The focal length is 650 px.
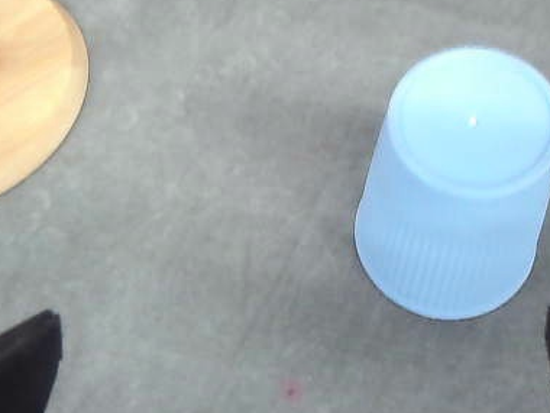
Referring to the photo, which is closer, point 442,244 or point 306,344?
point 442,244

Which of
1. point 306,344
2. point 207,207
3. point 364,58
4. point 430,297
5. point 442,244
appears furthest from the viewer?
point 364,58

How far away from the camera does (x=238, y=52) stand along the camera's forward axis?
364 millimetres

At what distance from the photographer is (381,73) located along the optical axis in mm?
347

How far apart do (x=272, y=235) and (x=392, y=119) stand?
120 mm

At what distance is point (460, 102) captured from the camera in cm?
21.4

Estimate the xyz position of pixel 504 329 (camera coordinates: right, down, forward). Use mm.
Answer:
(102, 54, 289)

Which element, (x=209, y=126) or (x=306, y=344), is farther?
(x=209, y=126)

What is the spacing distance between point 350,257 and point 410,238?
7.4cm

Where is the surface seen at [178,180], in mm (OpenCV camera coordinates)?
(-49, -13, 338)

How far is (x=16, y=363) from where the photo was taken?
9.6 cm

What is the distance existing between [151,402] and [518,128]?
0.642 ft

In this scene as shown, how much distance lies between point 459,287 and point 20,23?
28.4cm

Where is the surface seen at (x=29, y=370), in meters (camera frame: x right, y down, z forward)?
(-0.036, 0.024, 0.099)

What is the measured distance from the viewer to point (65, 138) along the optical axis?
357mm

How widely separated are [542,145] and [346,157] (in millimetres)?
135

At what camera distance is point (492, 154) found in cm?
20.6

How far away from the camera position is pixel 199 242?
324mm

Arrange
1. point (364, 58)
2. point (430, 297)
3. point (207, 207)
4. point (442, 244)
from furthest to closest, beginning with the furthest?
point (364, 58)
point (207, 207)
point (430, 297)
point (442, 244)

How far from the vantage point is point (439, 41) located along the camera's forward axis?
0.350 meters

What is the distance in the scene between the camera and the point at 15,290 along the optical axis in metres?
0.327

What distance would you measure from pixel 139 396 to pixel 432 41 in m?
0.233

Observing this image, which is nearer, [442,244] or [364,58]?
[442,244]
